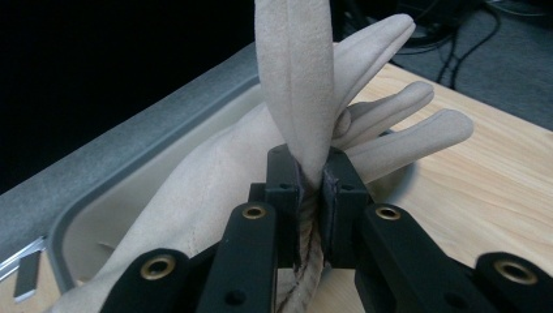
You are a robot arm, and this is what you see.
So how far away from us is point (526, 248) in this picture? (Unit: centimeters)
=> 25 cm from the camera.
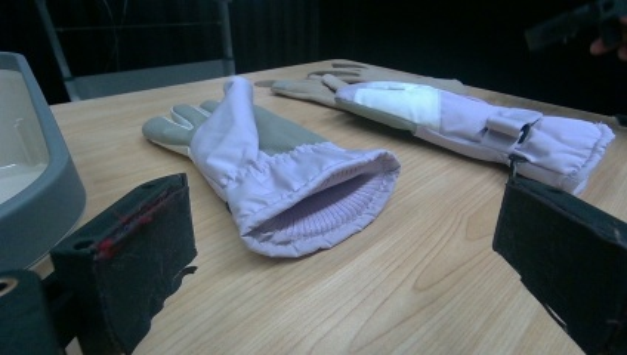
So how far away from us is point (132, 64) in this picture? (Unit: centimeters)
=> 108 cm from the camera.
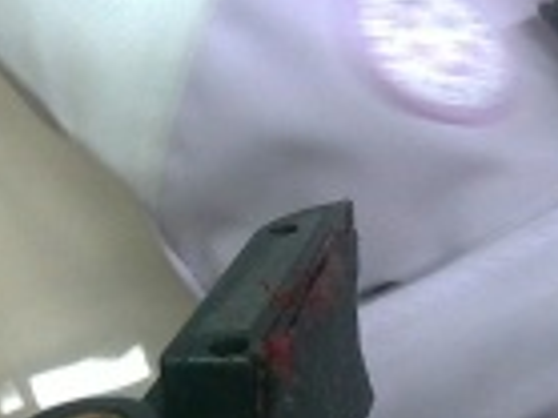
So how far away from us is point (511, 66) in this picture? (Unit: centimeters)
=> 13 cm from the camera.
